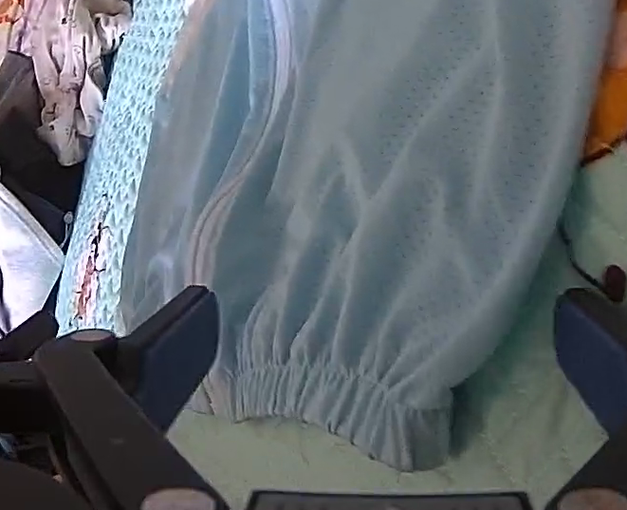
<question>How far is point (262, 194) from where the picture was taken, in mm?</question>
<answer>277 millimetres.</answer>
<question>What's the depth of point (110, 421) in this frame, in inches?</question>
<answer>3.1 inches.</answer>
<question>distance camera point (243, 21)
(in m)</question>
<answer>0.355 metres.</answer>
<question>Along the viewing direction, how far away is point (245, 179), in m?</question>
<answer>0.284 metres.</answer>
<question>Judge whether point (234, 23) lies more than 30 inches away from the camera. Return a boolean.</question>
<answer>False</answer>
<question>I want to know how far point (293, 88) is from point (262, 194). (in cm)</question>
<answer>4.4 centimetres.</answer>
